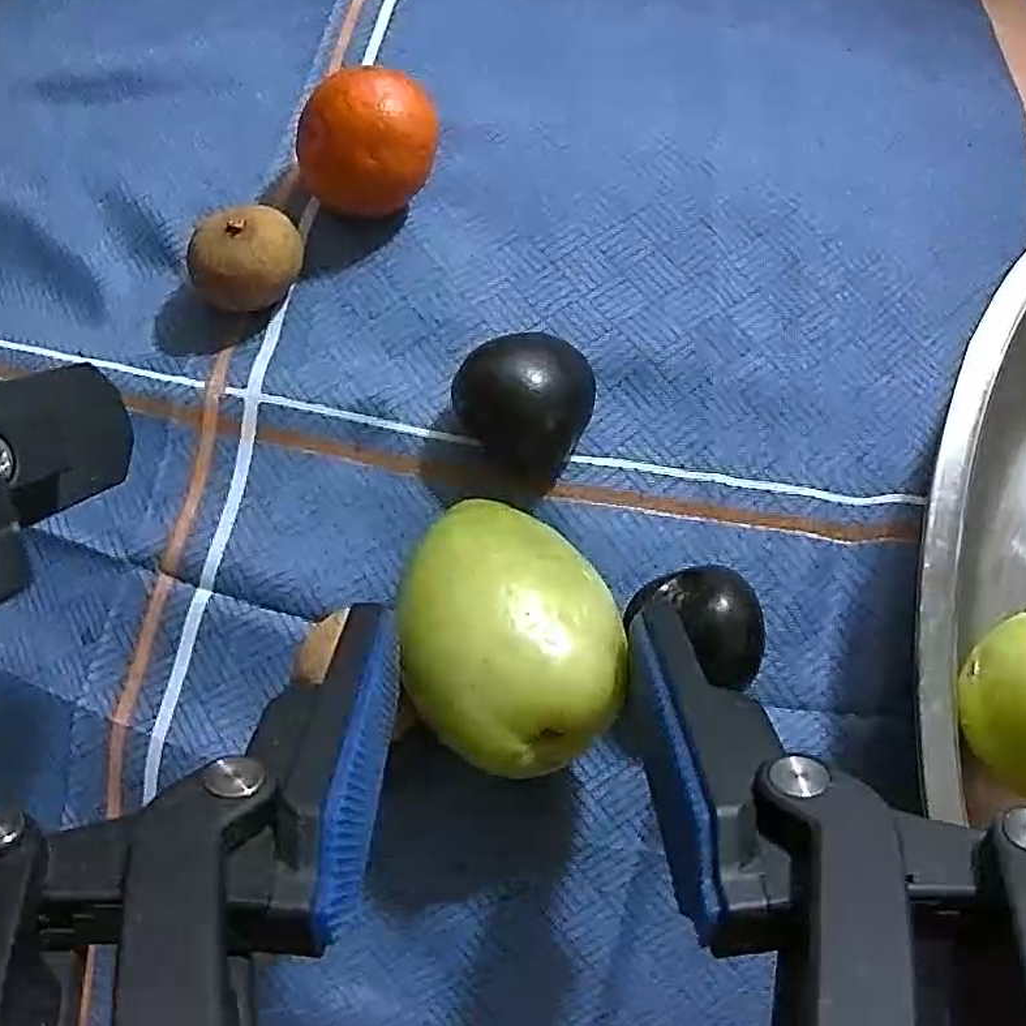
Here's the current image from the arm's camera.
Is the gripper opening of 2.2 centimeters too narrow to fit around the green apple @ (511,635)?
Yes
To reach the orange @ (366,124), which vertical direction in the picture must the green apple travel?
Up
